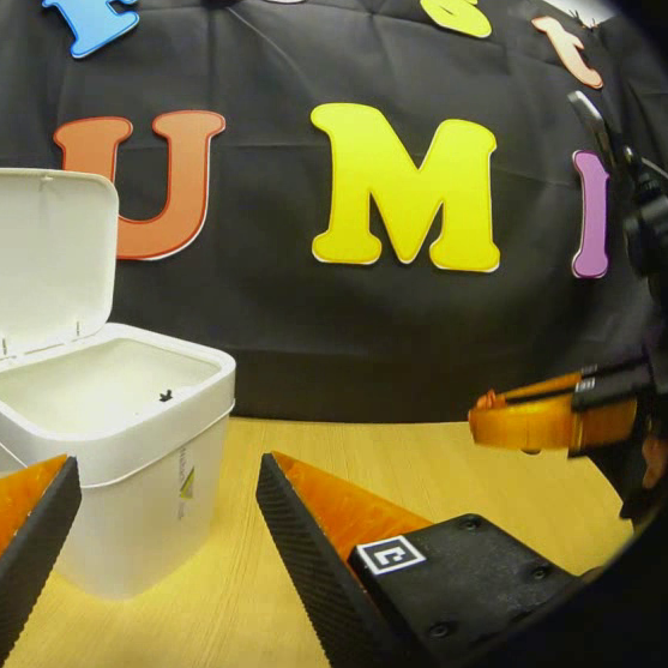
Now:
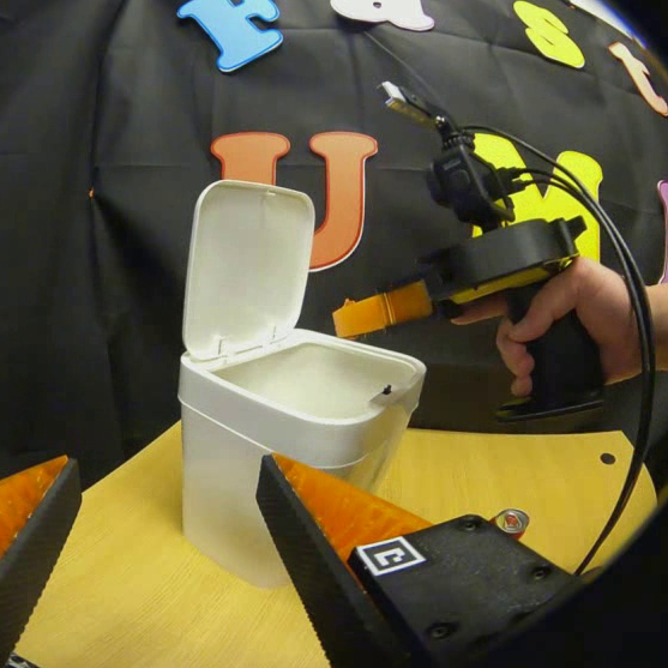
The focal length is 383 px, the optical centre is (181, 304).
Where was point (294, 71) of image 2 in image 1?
[147, 52]
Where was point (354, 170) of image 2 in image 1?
[198, 150]
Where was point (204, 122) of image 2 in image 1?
[50, 111]
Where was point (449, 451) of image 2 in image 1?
[328, 445]
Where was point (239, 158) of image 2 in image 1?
[80, 146]
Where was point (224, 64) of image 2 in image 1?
[77, 50]
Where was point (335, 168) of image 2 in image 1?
[178, 149]
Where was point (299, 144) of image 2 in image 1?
[142, 126]
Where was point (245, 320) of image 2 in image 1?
[35, 317]
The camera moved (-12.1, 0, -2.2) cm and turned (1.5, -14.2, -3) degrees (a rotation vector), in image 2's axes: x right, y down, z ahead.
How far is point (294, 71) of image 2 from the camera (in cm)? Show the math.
Same point in image 1: (147, 52)
Lens distortion: too large to triangulate
Depth by eye ≈ 61.0 cm
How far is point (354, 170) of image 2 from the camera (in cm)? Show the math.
Same point in image 1: (198, 150)
Lens distortion: too large to triangulate
Depth by eye ≈ 60.0 cm
